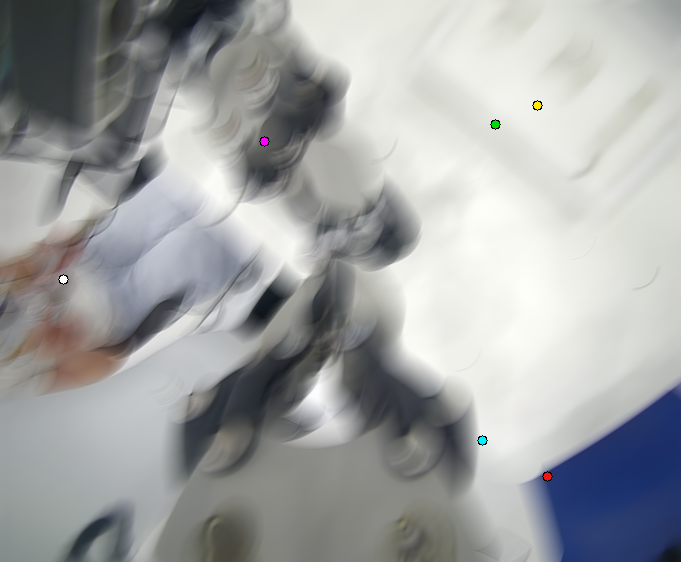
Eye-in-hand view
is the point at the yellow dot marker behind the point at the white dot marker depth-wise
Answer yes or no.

no

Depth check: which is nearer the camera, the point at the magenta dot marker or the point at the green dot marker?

the point at the magenta dot marker

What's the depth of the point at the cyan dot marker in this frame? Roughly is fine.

0.42 m

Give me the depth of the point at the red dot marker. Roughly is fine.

0.42 m

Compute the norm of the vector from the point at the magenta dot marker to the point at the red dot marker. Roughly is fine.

0.69 m

